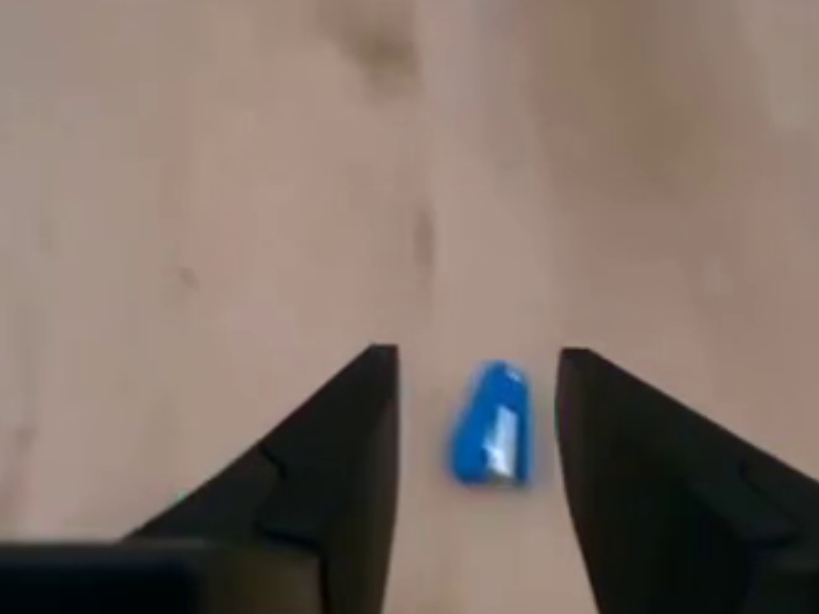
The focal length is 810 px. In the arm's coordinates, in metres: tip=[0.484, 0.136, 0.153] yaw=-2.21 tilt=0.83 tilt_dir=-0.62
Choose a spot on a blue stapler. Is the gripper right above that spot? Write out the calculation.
Blue stapler: at (488, 422)
Going straight down, the gripper lands at: (456, 545)
Offset right in the picture ≈ 0.011 m
Offset up in the picture ≈ 0.037 m
Picture right, in the arm's axes = (cos(yaw), sin(yaw)) = (cos(-2.21), sin(-2.21)) = (-0.597, -0.803)
Picture up, in the arm's axes = (-sin(yaw), cos(yaw)) = (0.803, -0.597)
Move = offset right × picture right + offset up × picture up = 0.011 × (-0.597, -0.803) + 0.037 × (0.803, -0.597) = (0.023, -0.031) m
Goal = tip + move = (0.484, 0.136) + (0.023, -0.031) = (0.507, 0.105) m
Length of the move = √(0.023² + (-0.031)²) = 0.039 m
Lined up (within 0.02 m)? 0.039 ≥ 0.02, so no
